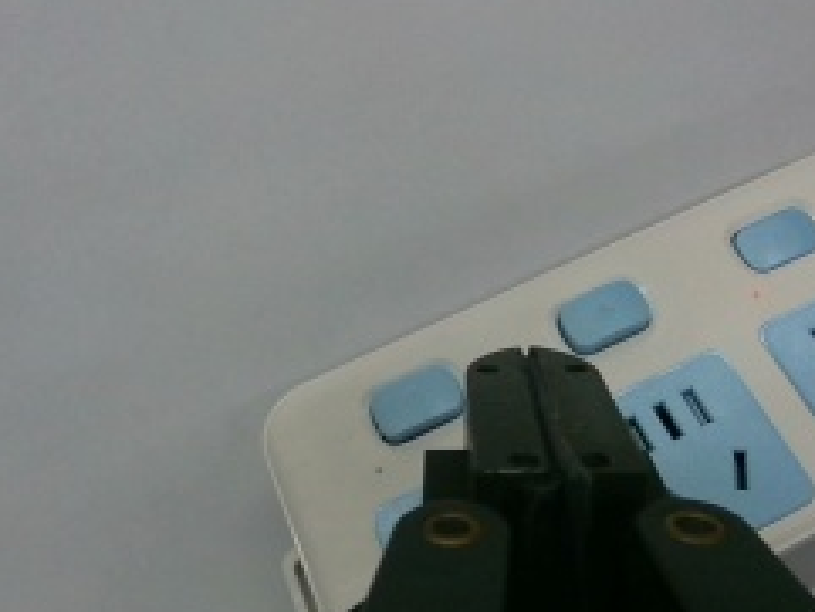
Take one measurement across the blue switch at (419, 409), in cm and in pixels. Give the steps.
Real span: about 1.2 cm
Edges: (405, 377), (429, 430)
Span in pixels = sqrt((429 - 405)^2 + (430 - 377)^2) = 58 px
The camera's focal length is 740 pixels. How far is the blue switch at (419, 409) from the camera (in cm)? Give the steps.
Depth = focal length * real span / span in pixels = 740 * 1.2 / 58 = 15.3 cm
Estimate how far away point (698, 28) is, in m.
0.225
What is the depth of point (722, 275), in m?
0.156
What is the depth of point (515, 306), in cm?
15.6
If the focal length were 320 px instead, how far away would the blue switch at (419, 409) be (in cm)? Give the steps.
Depth = focal length * real span / span in pixels = 320 * 1.2 / 58 = 6.6 cm
